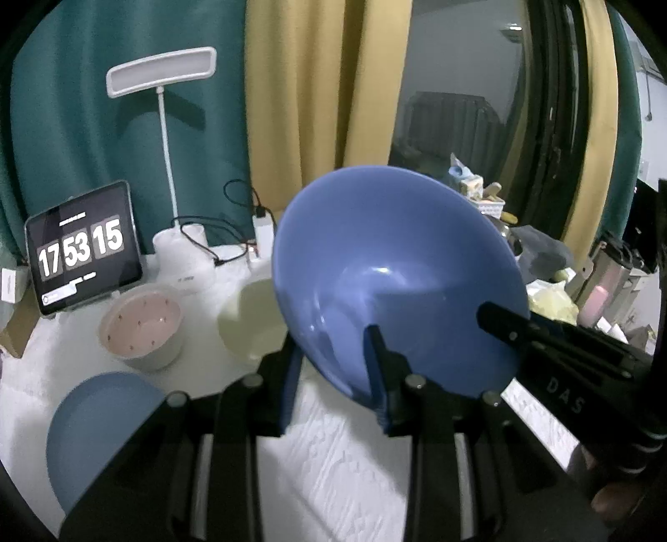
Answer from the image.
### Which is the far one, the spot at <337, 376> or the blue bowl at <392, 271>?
the blue bowl at <392, 271>

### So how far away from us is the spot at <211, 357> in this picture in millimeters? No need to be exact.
260 mm

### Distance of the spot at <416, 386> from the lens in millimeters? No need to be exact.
75 mm

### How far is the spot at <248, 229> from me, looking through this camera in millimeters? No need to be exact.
467 mm

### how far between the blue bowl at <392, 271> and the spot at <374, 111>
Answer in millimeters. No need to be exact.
279 mm

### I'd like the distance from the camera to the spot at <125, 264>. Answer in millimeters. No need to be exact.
317 mm

